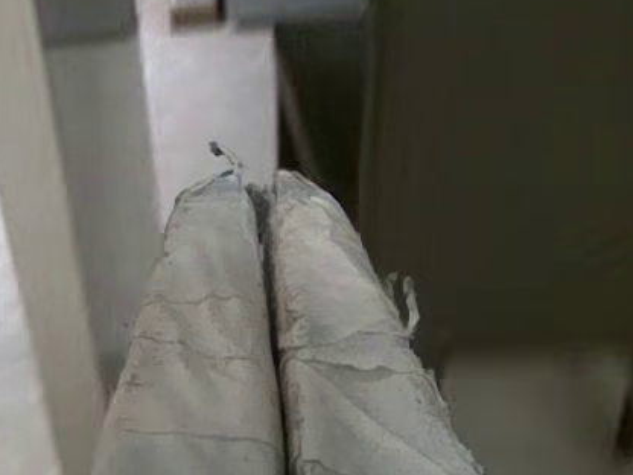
The distance from the surface at (x=516, y=411) to the slab panel located at (x=20, y=156) is 887 mm.
The depth of the surface at (x=486, y=407) is 1284 mm.
Judging by eye, the surface at (x=516, y=411) is 1280 mm from the camera.
The slab panel located at (x=20, y=156) is at a depth of 538 mm.
Measured in 3D, the distance from the surface at (x=513, y=51) to the surface at (x=493, y=40) is 11 mm.
Judging by eye, the surface at (x=493, y=40) is 446 mm from the camera.
The direct distance between the surface at (x=451, y=184) and the surface at (x=6, y=31) works out to 236 mm.
